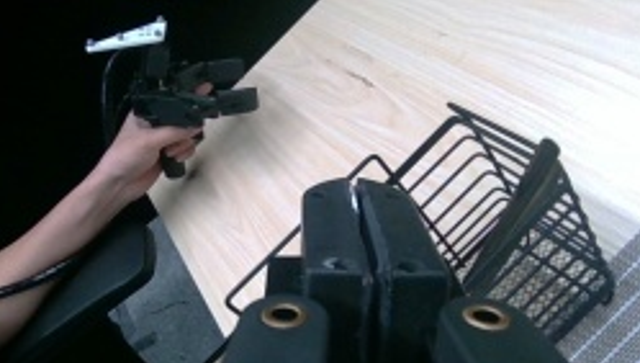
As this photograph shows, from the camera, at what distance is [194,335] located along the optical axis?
149.3 centimetres

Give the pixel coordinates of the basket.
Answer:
(525, 248)

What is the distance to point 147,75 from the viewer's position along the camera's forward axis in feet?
1.803

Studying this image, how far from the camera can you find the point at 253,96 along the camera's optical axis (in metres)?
0.558

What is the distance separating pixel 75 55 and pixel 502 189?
3.488ft

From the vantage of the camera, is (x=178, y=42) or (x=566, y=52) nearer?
(x=566, y=52)

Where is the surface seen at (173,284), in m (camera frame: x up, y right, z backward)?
(-0.308, -0.441, -1.657)

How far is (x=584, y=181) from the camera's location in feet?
1.269

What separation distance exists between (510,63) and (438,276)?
0.446 metres

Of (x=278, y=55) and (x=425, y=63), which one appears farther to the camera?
(x=278, y=55)

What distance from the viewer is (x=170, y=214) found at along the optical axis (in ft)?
2.087

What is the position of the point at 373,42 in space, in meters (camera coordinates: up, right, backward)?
(0.150, 0.058, -0.608)

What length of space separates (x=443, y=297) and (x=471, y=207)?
35.6 cm

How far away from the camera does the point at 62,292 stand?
1.879ft

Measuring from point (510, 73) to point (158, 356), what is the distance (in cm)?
133.7

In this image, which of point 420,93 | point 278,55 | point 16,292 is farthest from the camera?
point 278,55

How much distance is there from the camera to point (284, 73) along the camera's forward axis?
2.208 ft

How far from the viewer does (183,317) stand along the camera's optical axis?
1.553 meters
